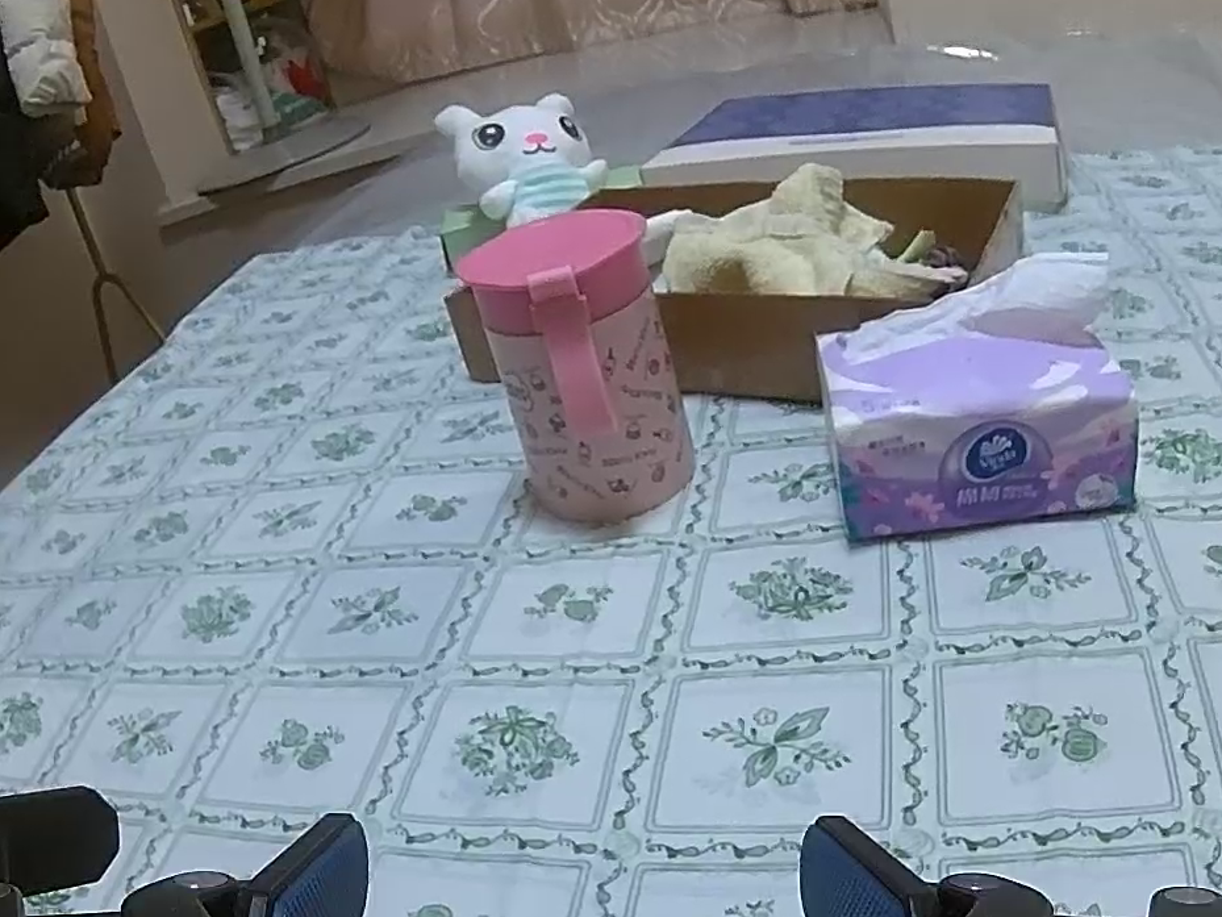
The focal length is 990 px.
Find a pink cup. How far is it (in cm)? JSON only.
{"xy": [568, 308], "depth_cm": 42.0}
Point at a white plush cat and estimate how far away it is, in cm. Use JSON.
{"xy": [524, 159], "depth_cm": 77.4}
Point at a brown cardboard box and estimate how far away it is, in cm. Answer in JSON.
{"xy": [735, 344], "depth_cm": 53.2}
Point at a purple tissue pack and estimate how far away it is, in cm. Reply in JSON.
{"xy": [970, 426], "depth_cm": 38.1}
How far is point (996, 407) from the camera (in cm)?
37.6
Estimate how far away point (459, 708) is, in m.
0.41
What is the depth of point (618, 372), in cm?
45.2
